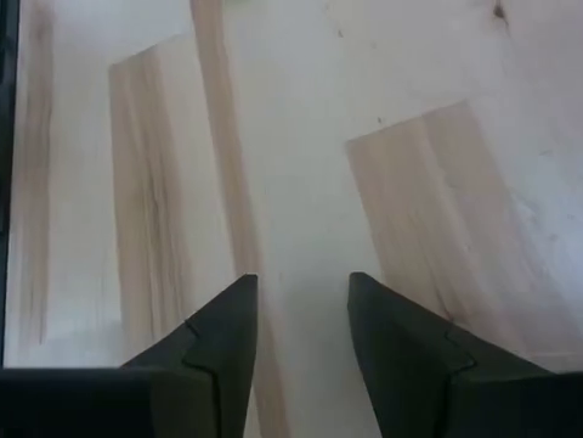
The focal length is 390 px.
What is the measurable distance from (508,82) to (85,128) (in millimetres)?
144

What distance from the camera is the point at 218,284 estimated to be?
11.8cm

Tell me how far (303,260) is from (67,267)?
86 millimetres

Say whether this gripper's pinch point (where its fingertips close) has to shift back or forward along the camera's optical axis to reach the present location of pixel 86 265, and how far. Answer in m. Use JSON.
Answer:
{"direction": "forward", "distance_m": 0.023}

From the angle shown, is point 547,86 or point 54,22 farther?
point 54,22

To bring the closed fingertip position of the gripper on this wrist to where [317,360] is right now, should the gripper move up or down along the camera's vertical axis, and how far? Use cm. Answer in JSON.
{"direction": "down", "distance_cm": 1.8}

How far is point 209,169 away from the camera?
129mm

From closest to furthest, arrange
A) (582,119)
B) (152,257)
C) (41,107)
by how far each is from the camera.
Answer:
(582,119)
(152,257)
(41,107)

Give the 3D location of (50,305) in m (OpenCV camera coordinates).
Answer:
(-0.085, 0.030, 0.132)

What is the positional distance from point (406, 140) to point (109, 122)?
0.354ft

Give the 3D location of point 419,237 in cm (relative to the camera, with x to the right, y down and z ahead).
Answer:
(3.3, 0.5, 10.6)

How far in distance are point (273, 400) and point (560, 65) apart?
0.382ft

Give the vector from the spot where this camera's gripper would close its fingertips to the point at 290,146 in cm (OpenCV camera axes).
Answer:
(-0.4, -4.2, 1.3)

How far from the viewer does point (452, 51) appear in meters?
0.12

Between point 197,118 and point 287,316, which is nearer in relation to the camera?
point 287,316

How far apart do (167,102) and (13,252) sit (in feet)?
0.27

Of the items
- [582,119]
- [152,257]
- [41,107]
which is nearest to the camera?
[582,119]

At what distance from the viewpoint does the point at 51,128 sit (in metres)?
0.15

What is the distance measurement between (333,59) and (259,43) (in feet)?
0.09

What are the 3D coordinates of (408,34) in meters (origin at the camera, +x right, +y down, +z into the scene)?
(0.035, -0.056, 0.122)

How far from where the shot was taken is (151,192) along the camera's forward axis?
13.3 centimetres

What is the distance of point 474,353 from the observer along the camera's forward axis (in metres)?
0.07

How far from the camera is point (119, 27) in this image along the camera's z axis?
0.16 metres

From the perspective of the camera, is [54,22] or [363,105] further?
[54,22]

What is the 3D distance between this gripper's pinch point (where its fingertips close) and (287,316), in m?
0.009

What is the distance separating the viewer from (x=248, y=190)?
123 millimetres

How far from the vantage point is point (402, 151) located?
11.3cm
